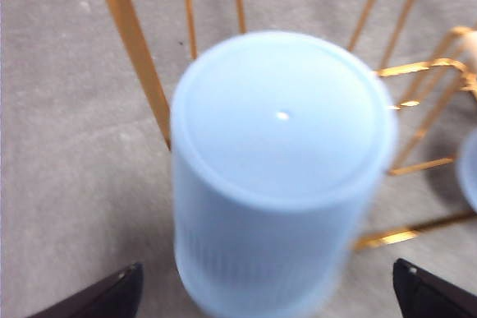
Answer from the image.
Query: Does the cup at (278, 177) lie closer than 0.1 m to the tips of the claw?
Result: yes
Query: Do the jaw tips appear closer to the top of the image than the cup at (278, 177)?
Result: no
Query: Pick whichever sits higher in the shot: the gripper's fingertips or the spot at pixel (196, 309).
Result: the gripper's fingertips
